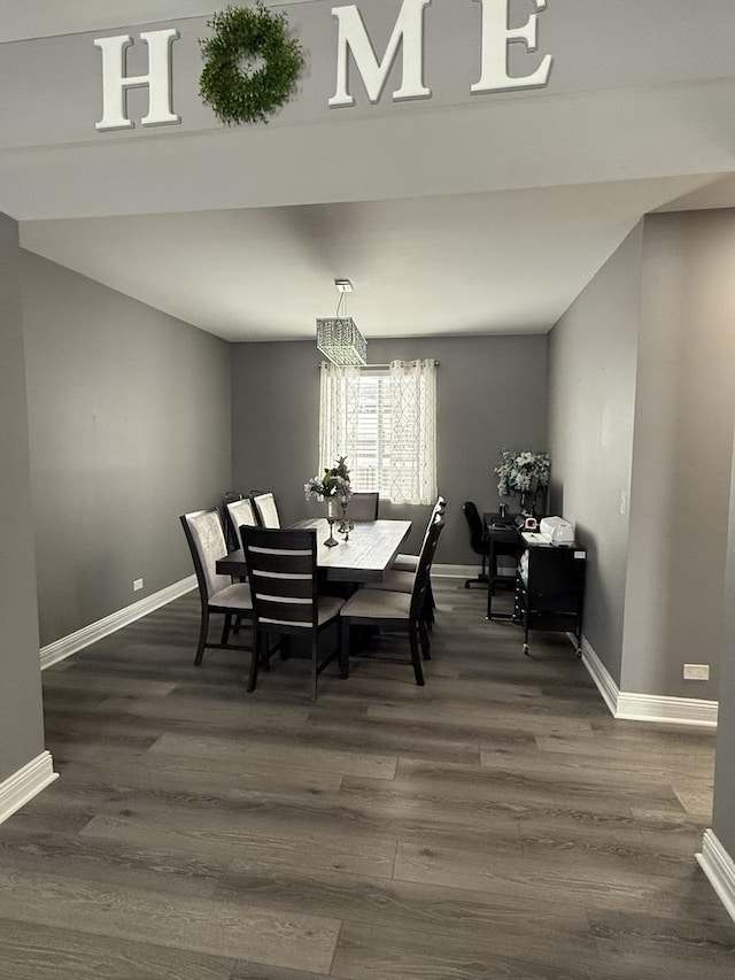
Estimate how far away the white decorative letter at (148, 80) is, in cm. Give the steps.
Edge pixels: (145, 32), (145, 127)
Actual size ~ 28.9 cm
Apparent size = 127 - 32 = 95 px
Focal length ~ 530 px
Distance from the camera = focal length * actual size / apparent size = 530 * 28.9 / 95 = 161.2 cm
